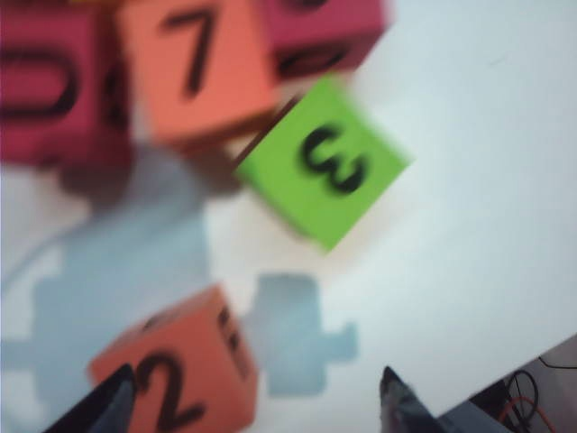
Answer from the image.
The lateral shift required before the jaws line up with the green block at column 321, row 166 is 1.8 cm right.
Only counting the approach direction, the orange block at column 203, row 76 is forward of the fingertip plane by 9.8 cm.
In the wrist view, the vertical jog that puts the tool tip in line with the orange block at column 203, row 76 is 5.1 cm up.
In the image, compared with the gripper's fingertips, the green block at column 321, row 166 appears higher.
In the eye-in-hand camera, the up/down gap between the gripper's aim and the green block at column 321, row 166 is 1.8 cm up.
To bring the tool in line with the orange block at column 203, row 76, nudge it left.
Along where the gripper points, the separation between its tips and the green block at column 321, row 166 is 8.7 cm.
